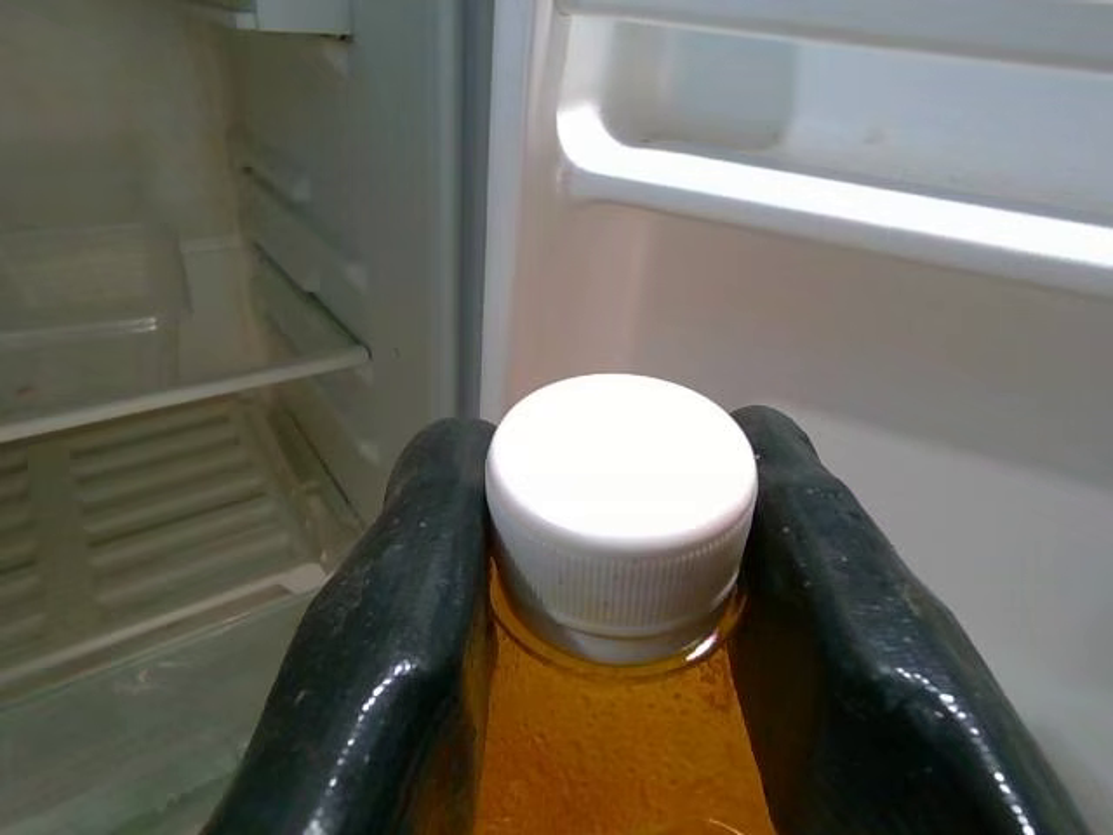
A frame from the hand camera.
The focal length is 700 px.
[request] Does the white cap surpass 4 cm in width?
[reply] Nope.
